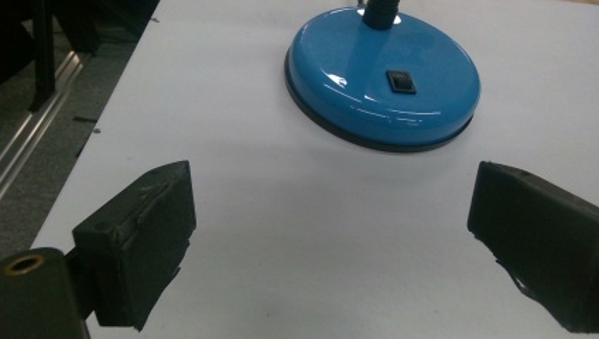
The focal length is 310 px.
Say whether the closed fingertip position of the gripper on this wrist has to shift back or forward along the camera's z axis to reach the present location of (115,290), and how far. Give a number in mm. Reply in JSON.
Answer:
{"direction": "back", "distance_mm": 52}

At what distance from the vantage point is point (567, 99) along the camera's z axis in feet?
0.825

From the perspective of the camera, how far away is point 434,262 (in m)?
0.153

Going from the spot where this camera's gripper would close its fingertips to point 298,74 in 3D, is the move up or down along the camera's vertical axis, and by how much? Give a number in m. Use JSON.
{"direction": "up", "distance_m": 0.065}

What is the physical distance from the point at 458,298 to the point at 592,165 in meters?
0.154

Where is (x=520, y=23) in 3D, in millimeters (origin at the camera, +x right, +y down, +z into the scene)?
(236, -157, 325)

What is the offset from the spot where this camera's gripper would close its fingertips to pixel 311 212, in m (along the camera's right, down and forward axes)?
(-0.004, 0.021, 0.051)

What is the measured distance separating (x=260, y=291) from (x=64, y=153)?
1.117 meters

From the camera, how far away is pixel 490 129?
21.9cm

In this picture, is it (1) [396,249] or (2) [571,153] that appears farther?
(2) [571,153]

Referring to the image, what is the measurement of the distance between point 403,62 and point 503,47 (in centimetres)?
15.5

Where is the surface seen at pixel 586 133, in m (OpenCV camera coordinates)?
(0.216, -0.027, 0.229)

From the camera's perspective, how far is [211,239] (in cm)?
14.7

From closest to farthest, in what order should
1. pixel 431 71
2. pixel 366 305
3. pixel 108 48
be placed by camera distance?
pixel 366 305 → pixel 431 71 → pixel 108 48

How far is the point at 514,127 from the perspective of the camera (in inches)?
8.77

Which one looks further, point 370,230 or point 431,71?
point 431,71

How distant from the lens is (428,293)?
0.471ft

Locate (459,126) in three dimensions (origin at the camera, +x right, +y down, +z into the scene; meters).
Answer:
(0.105, -0.028, 0.200)

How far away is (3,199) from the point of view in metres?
0.856

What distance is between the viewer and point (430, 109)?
188mm

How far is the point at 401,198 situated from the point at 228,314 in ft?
0.357

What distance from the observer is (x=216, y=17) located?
26.4 cm

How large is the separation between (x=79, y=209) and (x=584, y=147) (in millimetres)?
321

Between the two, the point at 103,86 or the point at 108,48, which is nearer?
the point at 103,86

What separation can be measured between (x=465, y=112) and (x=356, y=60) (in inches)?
3.11

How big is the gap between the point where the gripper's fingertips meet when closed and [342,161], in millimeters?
76

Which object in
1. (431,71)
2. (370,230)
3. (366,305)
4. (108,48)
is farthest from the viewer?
(108,48)
